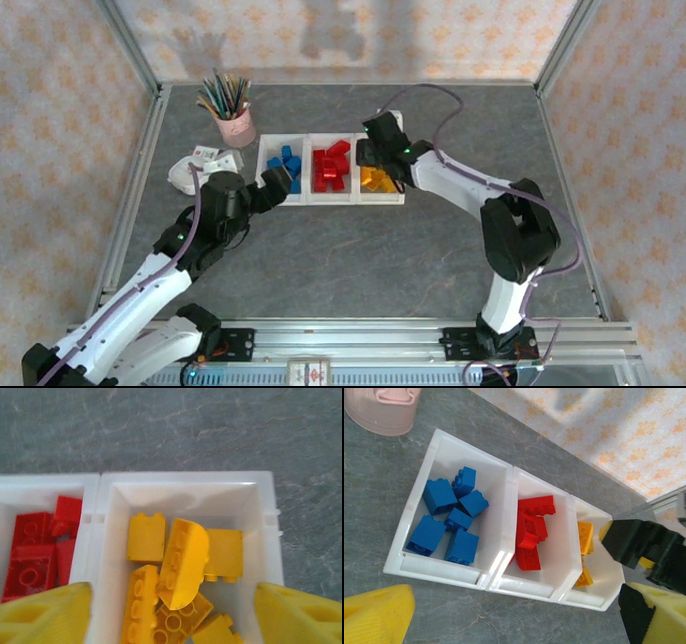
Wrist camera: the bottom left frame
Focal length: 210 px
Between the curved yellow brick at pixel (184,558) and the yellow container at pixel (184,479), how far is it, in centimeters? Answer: Looks like 5.6 cm.
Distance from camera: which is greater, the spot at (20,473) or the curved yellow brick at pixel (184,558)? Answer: The more distant is the spot at (20,473).
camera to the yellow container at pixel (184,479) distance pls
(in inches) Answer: 5.7 in or so.
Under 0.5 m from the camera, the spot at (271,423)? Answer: Yes
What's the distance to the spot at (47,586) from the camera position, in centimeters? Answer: That's 16.7 cm.
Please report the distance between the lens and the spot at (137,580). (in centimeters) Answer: That's 16.0 cm.
